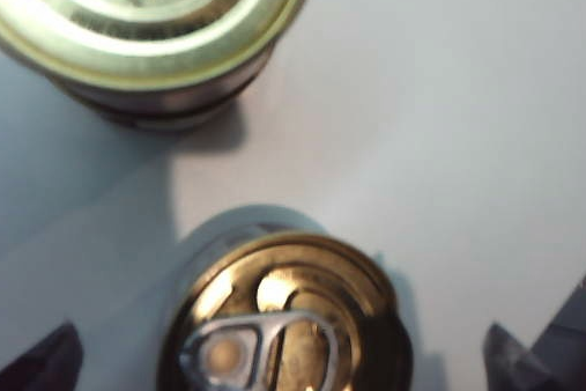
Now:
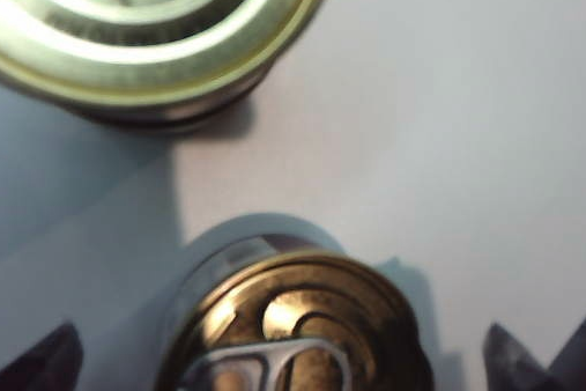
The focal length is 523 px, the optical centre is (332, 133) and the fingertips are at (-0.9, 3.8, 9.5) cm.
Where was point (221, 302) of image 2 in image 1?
[220, 277]
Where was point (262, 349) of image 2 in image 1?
[257, 320]
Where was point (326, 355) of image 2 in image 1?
[314, 327]
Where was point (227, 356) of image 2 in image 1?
[225, 326]
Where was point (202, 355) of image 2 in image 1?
[203, 325]
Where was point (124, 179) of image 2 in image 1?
[128, 174]
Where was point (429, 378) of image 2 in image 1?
[409, 351]
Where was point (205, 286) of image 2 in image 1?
[205, 264]
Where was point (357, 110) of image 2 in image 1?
[345, 109]
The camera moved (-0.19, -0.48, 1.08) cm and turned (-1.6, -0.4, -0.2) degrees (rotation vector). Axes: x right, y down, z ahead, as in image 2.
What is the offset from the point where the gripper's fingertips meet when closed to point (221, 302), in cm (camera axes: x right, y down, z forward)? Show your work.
Match in image 1: (220, 277)
Lens distortion: small
Without the rotation = (220, 277) rotated by (1.6, 0.4, 0.2) degrees = (224, 261)
Disparity in y = 261 - 302 = -41 px
Pixels from centre = 261 - 133 = 128 px
Depth = (focal length * move down - pixels from centre * move ahead) / disparity = (523 * (-0.48) - 128 * 1.08) / (-41) = (-251.04 - 138.24) / (-41) = -389.28 / (-41) = 9.5 cm
Right of the camera = (x - centre x) * depth / focal length = (221 - 332) * 9.5 / 523 = -2.0 cm
Down from the camera = (y - centre y) * depth / focal length = (302 - 133) * 9.5 / 523 = 3.1 cm
Offset = (right, down, depth) - fingertips = (-2.0, 3.1, 9.5) - (-0.9, 3.8, 9.5) = (-1.1, -0.7, 0.0) cm
Between the fingers? yes
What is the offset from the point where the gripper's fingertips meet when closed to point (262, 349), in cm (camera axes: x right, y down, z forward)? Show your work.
Match in image 1: (257, 320)
Lens distortion: small
Without the rotation = (257, 320) rotated by (1.6, 0.4, 0.2) degrees = (261, 303)
Disparity in y = 303 - 349 = -46 px
Pixels from centre = 303 - 133 = 170 px
Depth = (focal length * move down - pixels from centre * move ahead) / disparity = (523 * (-0.48) - 170 * 1.08) / (-46) = (-251.04 - 183.6) / (-46) = -434.64 / (-46) = 9.4 cm
Right of the camera = (x - centre x) * depth / focal length = (262 - 332) * 9.4 / 523 = -1.3 cm
Down from the camera = (y - centre y) * depth / focal length = (349 - 133) * 9.4 / 523 = 3.9 cm
Offset = (right, down, depth) - fingertips = (-1.3, 3.9, 9.4) - (-0.9, 3.8, 9.5) = (-0.4, 0.1, -0.1) cm
Between the fingers? yes
